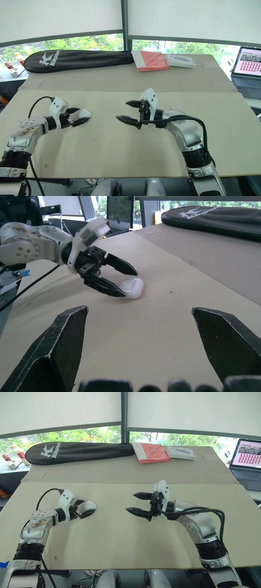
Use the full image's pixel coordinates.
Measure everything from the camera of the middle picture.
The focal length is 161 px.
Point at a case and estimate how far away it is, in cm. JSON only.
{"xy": [133, 287], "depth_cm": 28.6}
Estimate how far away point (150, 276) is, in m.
0.344
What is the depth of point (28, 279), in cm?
42.6
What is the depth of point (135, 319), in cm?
25.1
